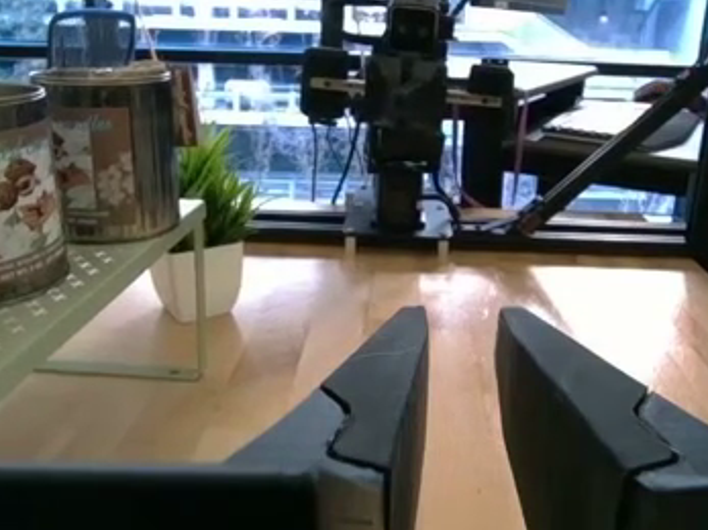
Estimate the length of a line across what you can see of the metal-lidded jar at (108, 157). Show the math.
Actual size ≈ 9.4 cm
Opposite edges: (103, 69), (113, 240)
Size in the image = √((113 - 103)² + (240 - 69)²) = 171 px
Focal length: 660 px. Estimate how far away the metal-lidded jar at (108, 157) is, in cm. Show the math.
Distance from the camera = focal length × actual size / size in the image = 660 × 9.4 / 171 = 36.3 cm
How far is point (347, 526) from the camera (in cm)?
4.0
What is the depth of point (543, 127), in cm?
115.6
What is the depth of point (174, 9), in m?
3.357
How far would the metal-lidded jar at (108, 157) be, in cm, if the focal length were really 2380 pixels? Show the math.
Distance from the camera = focal length × actual size / size in the image = 2380 × 9.4 / 171 = 130.8 cm
